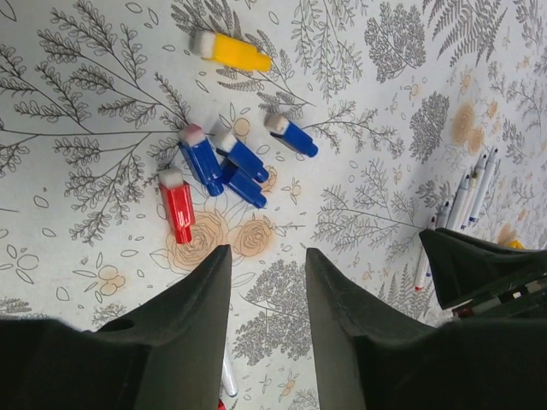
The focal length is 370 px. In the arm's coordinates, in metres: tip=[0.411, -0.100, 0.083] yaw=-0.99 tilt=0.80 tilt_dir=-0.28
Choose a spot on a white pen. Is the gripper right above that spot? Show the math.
White pen: at (419, 282)
Where the gripper would land: (197, 207)
Gap right in the image: about 0.264 m
Gap up in the image: about -0.159 m
Image right, in the arm's axes = (cos(yaw), sin(yaw)) = (cos(-0.99), sin(-0.99)) = (0.549, -0.836)
Image up, in the arm's axes = (-sin(yaw), cos(yaw)) = (0.836, 0.549)
Move = gap right * image right + gap up * image up = 0.264 * (0.549, -0.836) + (-0.159) * (0.836, 0.549) = (0.012, -0.308) m
Goal = tip + move = (0.411, -0.100) + (0.012, -0.308) = (0.423, -0.408) m
Distance to move = sqrt(0.012^2 + (-0.308)^2) = 0.308 m
Lined up (within 0.02 m)? 0.308 >= 0.02, so no
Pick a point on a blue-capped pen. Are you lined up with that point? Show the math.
Blue-capped pen: at (230, 147)
Where the gripper would land: (197, 207)
Gap right in the image: about 0.021 m
Gap up in the image: about 0.030 m
Image right, in the arm's axes = (cos(yaw), sin(yaw)) = (cos(-0.99), sin(-0.99)) = (0.549, -0.836)
Image up, in the arm's axes = (-sin(yaw), cos(yaw)) = (0.836, 0.549)
Move = gap right * image right + gap up * image up = 0.021 * (0.549, -0.836) + 0.030 * (0.836, 0.549) = (0.037, -0.001) m
Goal = tip + move = (0.411, -0.100) + (0.037, -0.001) = (0.448, -0.101) m
Distance to move = sqrt(0.037^2 + (-0.001)^2) = 0.037 m
Lined up (within 0.02 m)? 0.037 >= 0.02, so no
